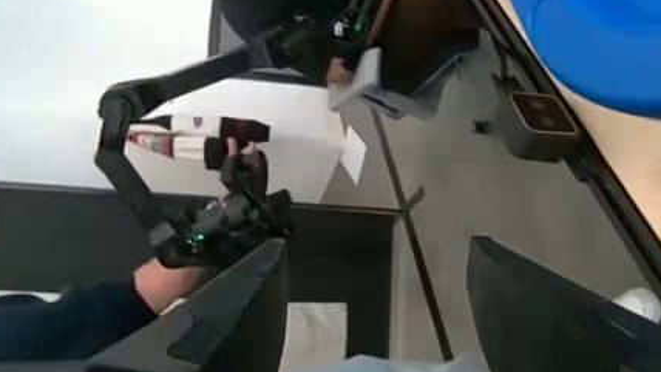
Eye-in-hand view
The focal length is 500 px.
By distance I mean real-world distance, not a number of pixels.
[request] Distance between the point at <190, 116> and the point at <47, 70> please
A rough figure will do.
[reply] 0.8 m
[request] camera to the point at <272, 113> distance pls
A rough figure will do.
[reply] 3.0 m
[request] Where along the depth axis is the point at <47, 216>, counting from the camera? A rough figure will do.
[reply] 1.9 m
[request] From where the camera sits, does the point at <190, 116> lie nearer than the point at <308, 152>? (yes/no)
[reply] Yes
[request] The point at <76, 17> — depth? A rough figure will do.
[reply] 2.9 m
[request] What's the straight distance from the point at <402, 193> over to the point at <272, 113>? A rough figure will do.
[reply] 1.0 m
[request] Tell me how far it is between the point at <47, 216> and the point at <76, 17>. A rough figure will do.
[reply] 1.5 m
